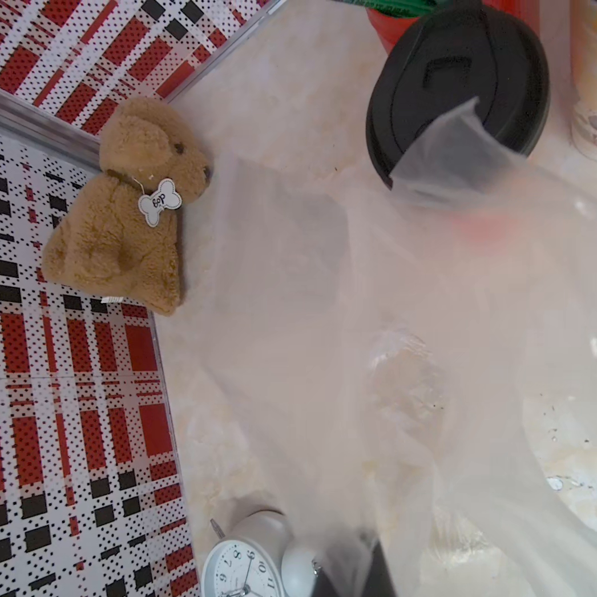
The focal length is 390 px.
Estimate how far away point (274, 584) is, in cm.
35.3
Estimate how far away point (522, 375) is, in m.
0.327
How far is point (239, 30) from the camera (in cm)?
51.9
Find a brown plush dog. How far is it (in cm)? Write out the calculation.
Location: (105, 253)
Edge pixels: (106, 295), (161, 102)
Apparent size = √((161 - 106)² + (295 - 102)²) = 201 px
Real size ≈ 21.6 cm
Distance from the camera = focal length × real size / apparent size = 390 × 21.6 / 201 = 41.9 cm
